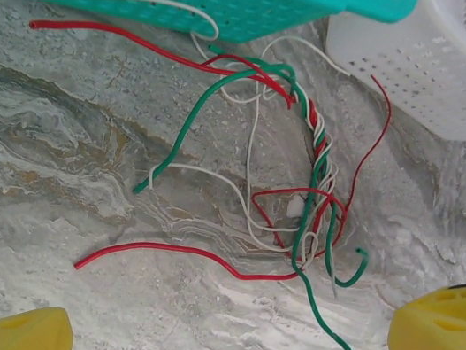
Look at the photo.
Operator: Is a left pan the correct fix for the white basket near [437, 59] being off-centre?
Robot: no
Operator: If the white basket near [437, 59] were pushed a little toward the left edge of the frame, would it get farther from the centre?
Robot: no
